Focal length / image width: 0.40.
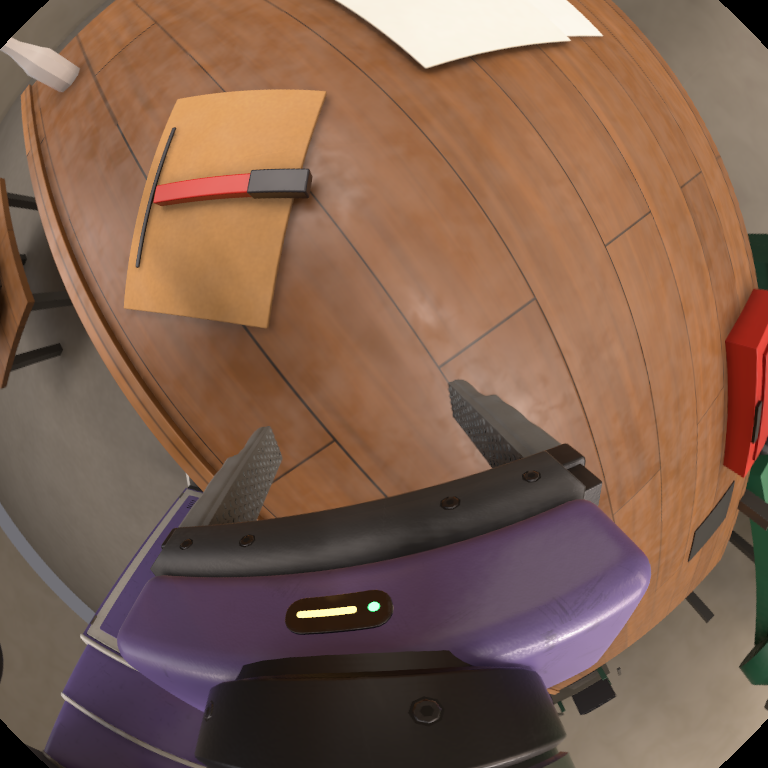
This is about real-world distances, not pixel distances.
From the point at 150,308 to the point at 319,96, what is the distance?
0.303 m

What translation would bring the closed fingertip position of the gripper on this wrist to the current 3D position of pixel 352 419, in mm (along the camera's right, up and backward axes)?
(-21, -16, -149)

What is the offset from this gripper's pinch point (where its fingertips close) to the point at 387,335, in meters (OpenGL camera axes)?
(0.017, 0.073, -0.128)

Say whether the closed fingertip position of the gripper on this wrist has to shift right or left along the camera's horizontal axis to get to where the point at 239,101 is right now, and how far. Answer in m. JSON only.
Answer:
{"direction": "left", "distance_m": 0.151}

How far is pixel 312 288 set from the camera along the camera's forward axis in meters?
0.293

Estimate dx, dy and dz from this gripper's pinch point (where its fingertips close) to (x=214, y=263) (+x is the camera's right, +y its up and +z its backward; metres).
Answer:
(-0.162, 0.148, -0.085)

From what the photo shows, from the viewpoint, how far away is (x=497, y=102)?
0.790 feet

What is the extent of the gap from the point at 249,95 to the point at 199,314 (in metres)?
0.266

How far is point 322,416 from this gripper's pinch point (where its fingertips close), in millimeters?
156

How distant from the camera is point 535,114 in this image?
24.5 cm

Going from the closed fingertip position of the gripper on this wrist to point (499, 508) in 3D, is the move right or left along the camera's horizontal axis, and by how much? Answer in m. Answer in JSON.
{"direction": "right", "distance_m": 0.038}

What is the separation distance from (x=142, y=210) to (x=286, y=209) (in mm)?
189

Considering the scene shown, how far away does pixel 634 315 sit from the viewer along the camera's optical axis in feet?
1.066

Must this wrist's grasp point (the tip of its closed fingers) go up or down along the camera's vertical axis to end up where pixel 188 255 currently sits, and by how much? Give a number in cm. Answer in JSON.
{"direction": "up", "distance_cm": 16.1}

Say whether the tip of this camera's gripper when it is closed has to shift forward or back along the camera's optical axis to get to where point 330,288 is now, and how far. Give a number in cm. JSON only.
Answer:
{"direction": "forward", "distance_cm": 11.0}

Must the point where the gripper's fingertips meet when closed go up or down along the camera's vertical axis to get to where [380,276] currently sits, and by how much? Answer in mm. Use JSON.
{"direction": "up", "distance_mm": 131}

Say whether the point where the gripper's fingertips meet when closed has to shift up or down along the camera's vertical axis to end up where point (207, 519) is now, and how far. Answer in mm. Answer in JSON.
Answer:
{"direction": "down", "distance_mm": 27}

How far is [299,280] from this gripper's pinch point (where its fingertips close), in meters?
0.180

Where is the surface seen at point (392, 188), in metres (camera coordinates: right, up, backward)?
(0.009, 0.200, -0.270)

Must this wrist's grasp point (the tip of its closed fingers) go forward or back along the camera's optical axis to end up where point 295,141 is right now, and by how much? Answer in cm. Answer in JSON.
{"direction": "forward", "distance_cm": 5.6}
